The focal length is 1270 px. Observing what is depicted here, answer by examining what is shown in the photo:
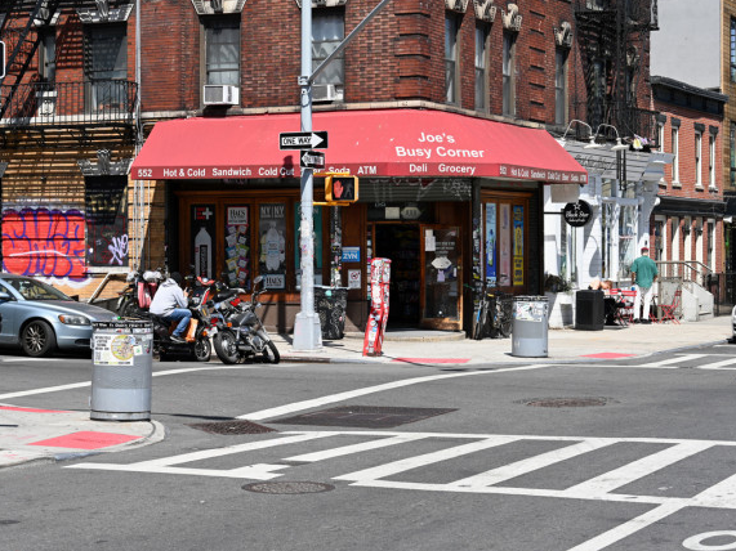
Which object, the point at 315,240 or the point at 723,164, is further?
the point at 723,164

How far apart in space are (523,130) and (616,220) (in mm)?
6861

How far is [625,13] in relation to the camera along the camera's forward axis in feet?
113

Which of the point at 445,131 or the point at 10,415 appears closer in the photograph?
the point at 10,415

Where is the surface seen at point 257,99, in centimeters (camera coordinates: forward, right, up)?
(2755, -241, 383)

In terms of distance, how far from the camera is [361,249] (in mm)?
27325

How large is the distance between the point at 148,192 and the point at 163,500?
19871mm

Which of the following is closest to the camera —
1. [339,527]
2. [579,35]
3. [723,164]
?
[339,527]

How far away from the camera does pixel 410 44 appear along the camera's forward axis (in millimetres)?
26025

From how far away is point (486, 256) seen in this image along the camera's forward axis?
28.7 meters

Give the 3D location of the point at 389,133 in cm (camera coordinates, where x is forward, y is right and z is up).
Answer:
(2546, 44, 286)

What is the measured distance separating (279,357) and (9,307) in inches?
194

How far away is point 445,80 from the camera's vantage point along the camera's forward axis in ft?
89.3

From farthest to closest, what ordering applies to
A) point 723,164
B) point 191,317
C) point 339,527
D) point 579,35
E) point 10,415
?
point 723,164, point 579,35, point 191,317, point 10,415, point 339,527

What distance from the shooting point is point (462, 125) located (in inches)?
1041

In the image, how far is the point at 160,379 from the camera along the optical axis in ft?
61.3

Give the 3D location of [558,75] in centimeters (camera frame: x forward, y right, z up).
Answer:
(3264, 492, 517)

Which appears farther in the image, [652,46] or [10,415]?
[652,46]

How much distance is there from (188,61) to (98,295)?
5661mm

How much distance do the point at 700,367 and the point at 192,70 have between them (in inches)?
522

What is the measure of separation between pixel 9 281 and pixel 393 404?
32.6 feet

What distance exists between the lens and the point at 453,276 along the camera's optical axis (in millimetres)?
27903

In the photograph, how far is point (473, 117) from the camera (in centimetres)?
2795
